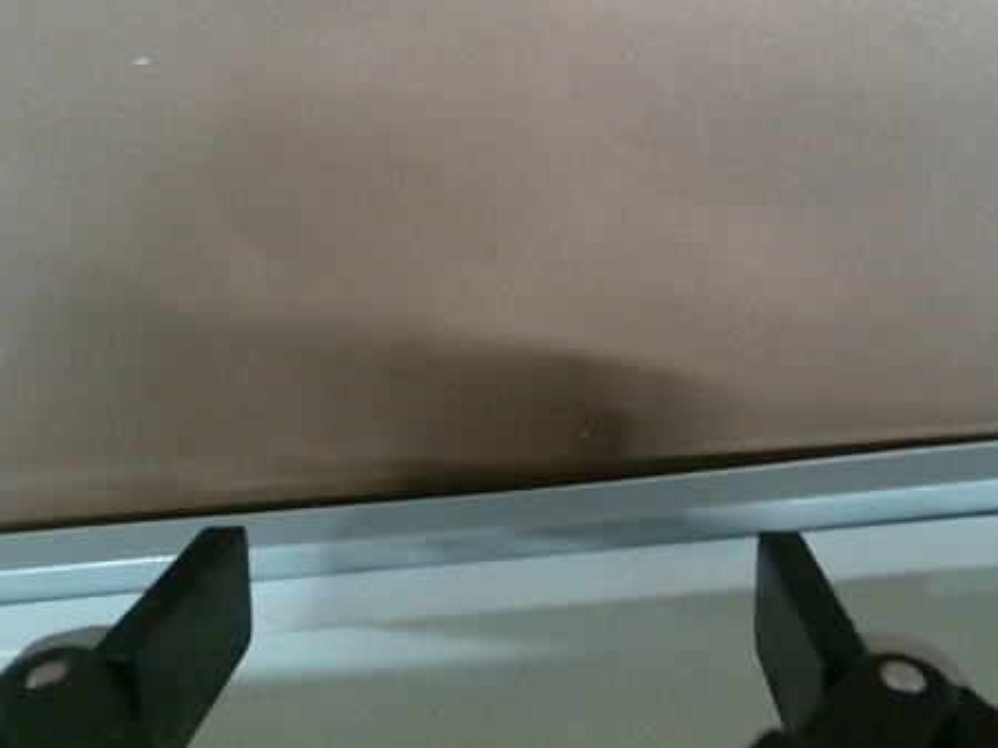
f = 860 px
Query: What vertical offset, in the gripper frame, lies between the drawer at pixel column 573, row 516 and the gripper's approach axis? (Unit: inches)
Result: 0.3 up
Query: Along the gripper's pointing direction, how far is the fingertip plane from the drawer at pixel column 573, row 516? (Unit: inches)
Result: 0.4
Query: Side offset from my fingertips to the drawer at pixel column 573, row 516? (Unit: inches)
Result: 0.5 to the right
